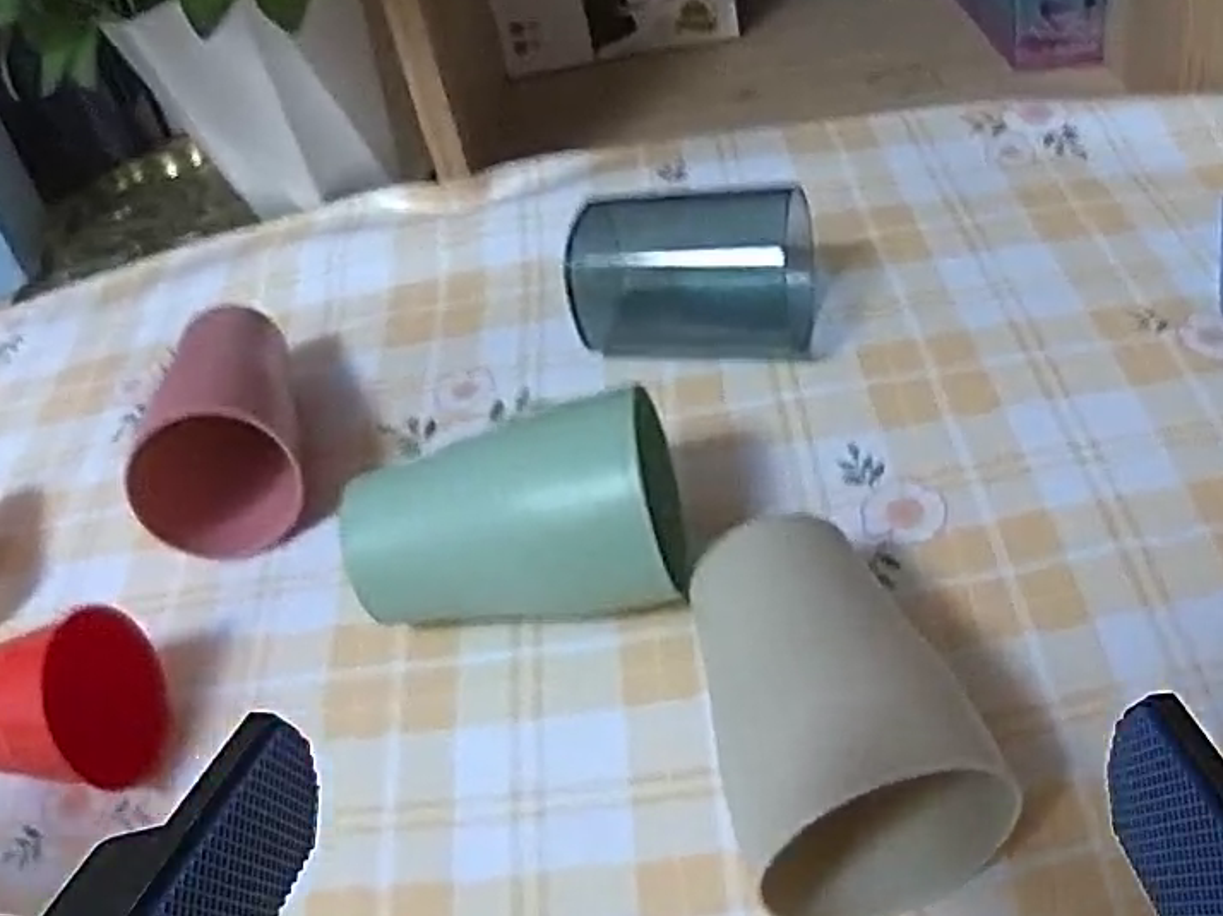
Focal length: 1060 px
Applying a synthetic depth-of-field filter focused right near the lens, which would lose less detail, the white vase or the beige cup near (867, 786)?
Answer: The beige cup
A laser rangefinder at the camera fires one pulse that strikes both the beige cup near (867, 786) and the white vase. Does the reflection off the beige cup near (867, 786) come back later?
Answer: No
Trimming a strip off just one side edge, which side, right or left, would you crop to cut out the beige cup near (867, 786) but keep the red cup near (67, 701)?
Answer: Right
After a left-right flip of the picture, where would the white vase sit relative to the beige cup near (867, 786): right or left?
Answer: Right
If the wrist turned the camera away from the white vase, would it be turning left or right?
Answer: Right
